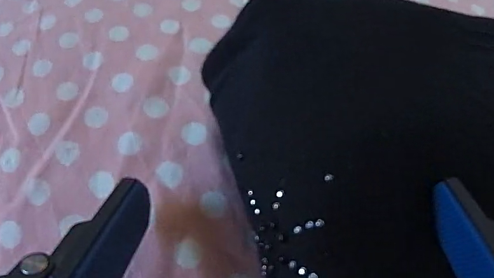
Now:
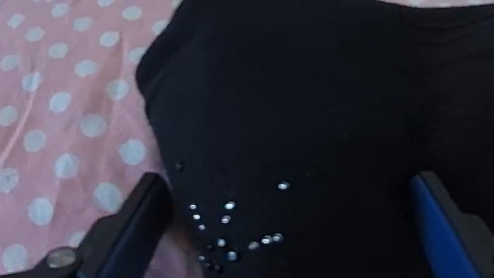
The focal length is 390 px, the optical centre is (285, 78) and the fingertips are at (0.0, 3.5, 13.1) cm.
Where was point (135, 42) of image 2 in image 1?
[195, 33]
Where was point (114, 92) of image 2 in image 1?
[176, 77]
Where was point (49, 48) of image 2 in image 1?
[110, 30]
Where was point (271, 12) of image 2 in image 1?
[328, 15]
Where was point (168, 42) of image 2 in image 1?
[236, 37]
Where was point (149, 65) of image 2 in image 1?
[219, 57]
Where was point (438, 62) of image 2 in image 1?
[471, 76]
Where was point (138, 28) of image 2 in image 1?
[197, 20]
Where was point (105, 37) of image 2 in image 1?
[165, 25]
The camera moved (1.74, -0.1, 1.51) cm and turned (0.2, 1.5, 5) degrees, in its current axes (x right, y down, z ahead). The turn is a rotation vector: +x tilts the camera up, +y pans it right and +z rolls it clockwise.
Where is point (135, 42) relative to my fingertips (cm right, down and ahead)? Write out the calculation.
Match in image 1: (195, 33)
Lens distortion: too large to triangulate
Depth ≈ 16.2 cm
Right of the camera ≈ -6.6 cm
Down from the camera ≈ -1.6 cm
Offset = (right, down, depth) - fingertips = (-6.6, -1.6, 16.2) - (0.0, 3.5, 13.1) = (-6.6, -5.1, 3.1) cm
Between the fingers? no
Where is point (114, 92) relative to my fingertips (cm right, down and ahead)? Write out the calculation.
Match in image 1: (176, 77)
Lens distortion: too large to triangulate
Depth ≈ 14.3 cm
Right of the camera ≈ -6.8 cm
Down from the camera ≈ 0.6 cm
Offset = (right, down, depth) - fingertips = (-6.8, 0.6, 14.3) - (0.0, 3.5, 13.1) = (-6.8, -2.9, 1.2) cm
Between the fingers? no
